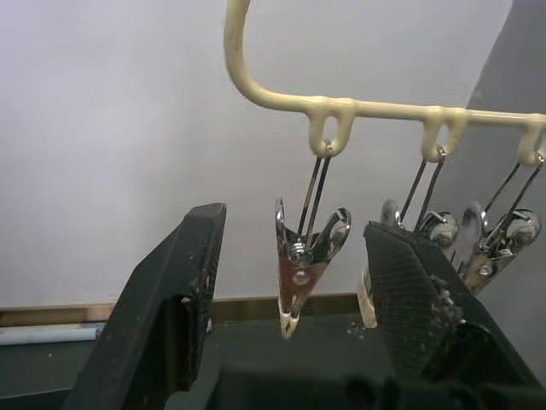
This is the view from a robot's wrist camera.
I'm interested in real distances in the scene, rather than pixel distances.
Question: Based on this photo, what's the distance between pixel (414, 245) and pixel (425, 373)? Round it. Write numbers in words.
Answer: three centimetres

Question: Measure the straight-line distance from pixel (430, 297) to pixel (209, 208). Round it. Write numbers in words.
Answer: six centimetres

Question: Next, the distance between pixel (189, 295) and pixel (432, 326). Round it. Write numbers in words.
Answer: five centimetres

